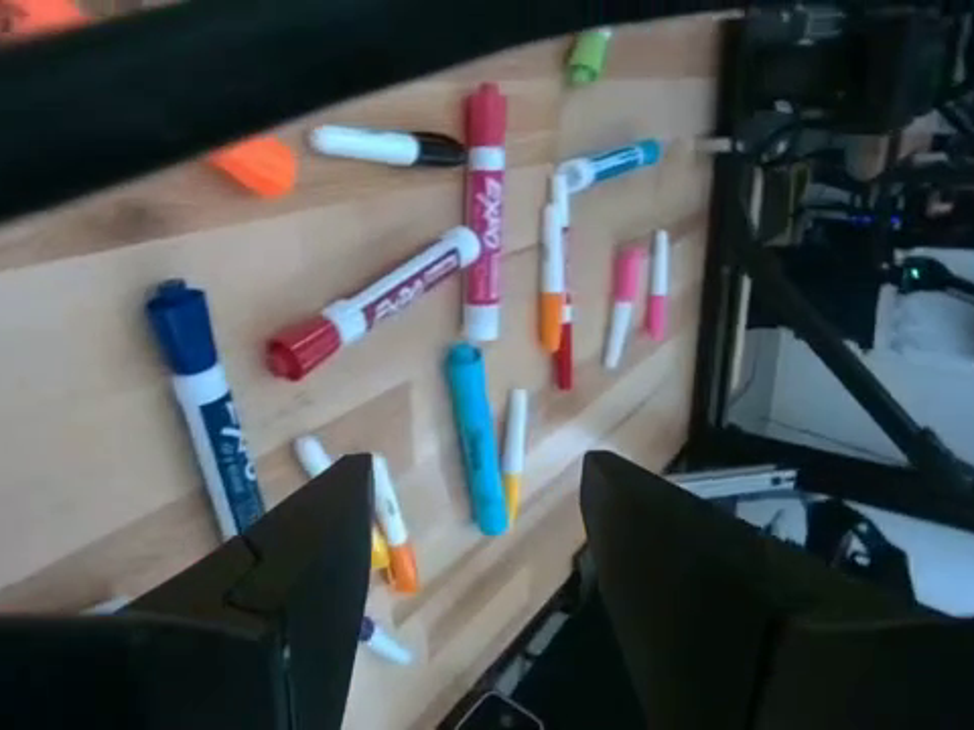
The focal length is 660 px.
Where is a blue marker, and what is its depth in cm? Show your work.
Position in the image: (179, 305)
Endpoints: (183, 414), (231, 398)
Span in pixels = √((231 - 183)² + (414 - 398)²) = 51 px
Actual span ≈ 1.6 cm
Distance = focal length · actual span / span in pixels = 660 · 1.6 / 51 = 20.7 cm
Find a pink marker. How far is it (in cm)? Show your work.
Position in the image: (485, 104)
Endpoints: (482, 339), (487, 84)
Span in pixels = √((487 - 482)² + (339 - 84)²) = 255 px
Actual span ≈ 12.1 cm
Distance = focal length · actual span / span in pixels = 660 · 12.1 / 255 = 31.3 cm
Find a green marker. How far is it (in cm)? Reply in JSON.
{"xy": [579, 61], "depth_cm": 36.2}
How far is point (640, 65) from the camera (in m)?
0.446
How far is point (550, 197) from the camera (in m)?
0.384
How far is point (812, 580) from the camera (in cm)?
6.4
